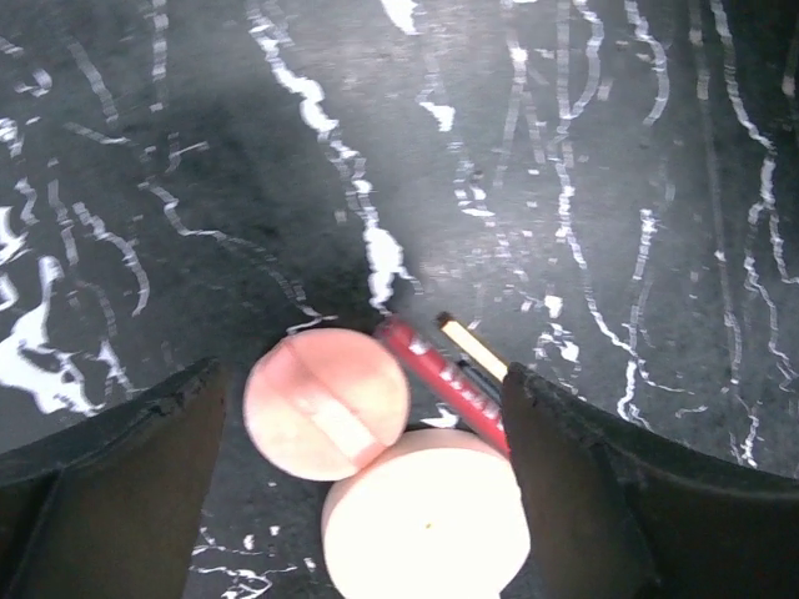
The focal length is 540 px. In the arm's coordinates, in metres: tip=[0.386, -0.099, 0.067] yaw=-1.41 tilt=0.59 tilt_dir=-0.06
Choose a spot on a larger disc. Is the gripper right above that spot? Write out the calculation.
Larger disc: at (427, 519)
Where the gripper would land: (342, 314)
Offset right in the picture ≈ 0.031 m
Offset up in the picture ≈ -0.083 m
Picture right, in the arm's axes = (cos(yaw), sin(yaw)) = (cos(-1.41), sin(-1.41)) = (0.160, -0.987)
Picture up, in the arm's axes = (-sin(yaw), cos(yaw)) = (0.987, 0.160)
Move = offset right · picture right + offset up · picture up = 0.031 · (0.160, -0.987) + (-0.083) · (0.987, 0.160) = (-0.077, -0.044) m
New position = tip + move = (0.386, -0.099) + (-0.077, -0.044) = (0.309, -0.143) m
Length of the move = √((-0.077)² + (-0.044)²) = 0.089 m
Lined up (within 0.02 m)? 0.089 ≥ 0.02, so no
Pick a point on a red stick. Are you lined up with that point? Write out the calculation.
Red stick: at (445, 381)
Where the gripper would land: (342, 314)
Offset right in the picture ≈ 0.036 m
Offset up in the picture ≈ -0.023 m
Picture right, in the arm's axes = (cos(yaw), sin(yaw)) = (cos(-1.41), sin(-1.41)) = (0.160, -0.987)
Picture up, in the arm's axes = (-sin(yaw), cos(yaw)) = (0.987, 0.160)
Move = offset right · picture right + offset up · picture up = 0.036 · (0.160, -0.987) + (-0.023) · (0.987, 0.160) = (-0.017, -0.039) m
New position = tip + move = (0.386, -0.099) + (-0.017, -0.039) = (0.369, -0.138) m
Length of the move = √((-0.017)² + (-0.039)²) = 0.043 m
Lined up (within 0.02 m)? 0.043 ≥ 0.02, so no
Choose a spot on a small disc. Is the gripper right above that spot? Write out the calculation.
Small disc: at (326, 401)
Where the gripper would land: (342, 314)
Offset right in the picture ≈ -0.007 m
Offset up in the picture ≈ -0.027 m
Picture right, in the arm's axes = (cos(yaw), sin(yaw)) = (cos(-1.41), sin(-1.41)) = (0.160, -0.987)
Picture up, in the arm's axes = (-sin(yaw), cos(yaw)) = (0.987, 0.160)
Move = offset right · picture right + offset up · picture up = -0.007 · (0.160, -0.987) + (-0.027) · (0.987, 0.160) = (-0.028, 0.003) m
New position = tip + move = (0.386, -0.099) + (-0.028, 0.003) = (0.358, -0.096) m
Length of the move = √((-0.028)² + 0.003²) = 0.028 m
Lined up (within 0.02 m)? 0.028 ≥ 0.02, so no
